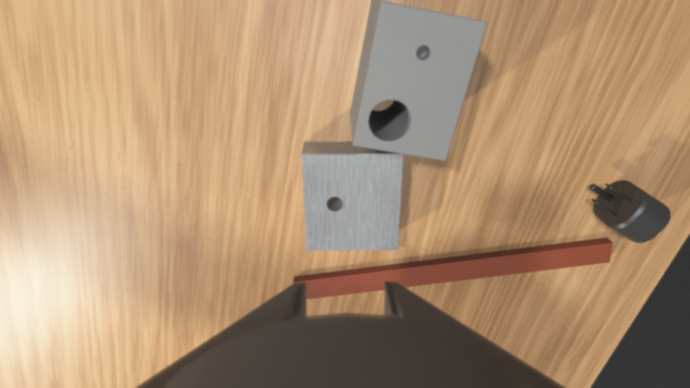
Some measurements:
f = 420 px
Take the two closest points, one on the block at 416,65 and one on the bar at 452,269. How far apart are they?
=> 10.6 cm
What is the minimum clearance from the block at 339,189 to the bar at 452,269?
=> 2.8 cm
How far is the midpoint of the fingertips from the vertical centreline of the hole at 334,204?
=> 2.2 cm
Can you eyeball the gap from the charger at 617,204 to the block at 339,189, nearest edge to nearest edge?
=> 12.6 cm
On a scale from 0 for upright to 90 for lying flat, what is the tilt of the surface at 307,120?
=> 90 degrees
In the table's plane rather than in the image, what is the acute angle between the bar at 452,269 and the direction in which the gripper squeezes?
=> 7 degrees
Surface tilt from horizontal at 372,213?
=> 0 degrees
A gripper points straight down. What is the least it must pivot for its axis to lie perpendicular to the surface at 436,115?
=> 0 degrees
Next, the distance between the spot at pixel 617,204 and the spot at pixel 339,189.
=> 18.7 cm
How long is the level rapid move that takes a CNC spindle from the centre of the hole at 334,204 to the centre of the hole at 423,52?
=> 10.8 cm
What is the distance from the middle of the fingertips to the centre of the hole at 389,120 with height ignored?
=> 5.1 cm
